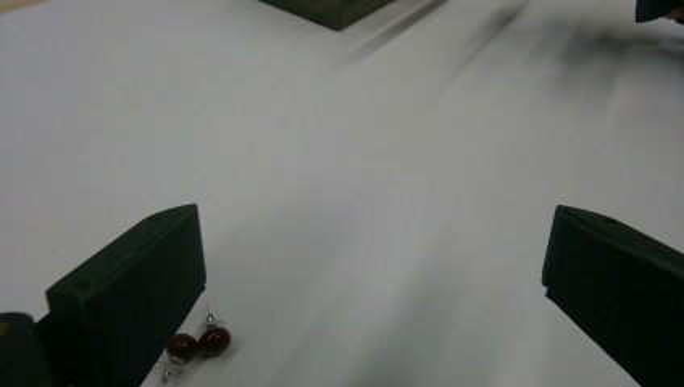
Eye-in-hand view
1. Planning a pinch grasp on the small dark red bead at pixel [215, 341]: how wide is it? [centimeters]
The small dark red bead at pixel [215, 341] is roughly 1.3 centimeters across.
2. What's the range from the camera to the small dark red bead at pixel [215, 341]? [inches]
Relative to the camera, the small dark red bead at pixel [215, 341] sits at a depth of 5.4 inches.
